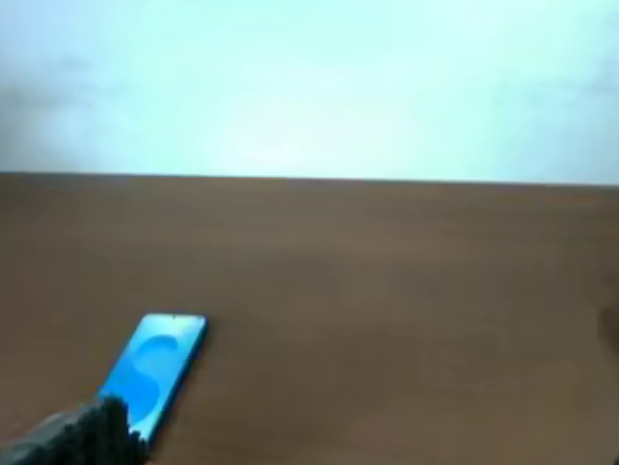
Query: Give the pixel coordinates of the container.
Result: not found
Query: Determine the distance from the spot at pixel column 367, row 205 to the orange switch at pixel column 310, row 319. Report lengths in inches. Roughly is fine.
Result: no orange switch visible
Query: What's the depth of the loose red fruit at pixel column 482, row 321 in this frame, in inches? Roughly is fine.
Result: can't see any loose red fruit
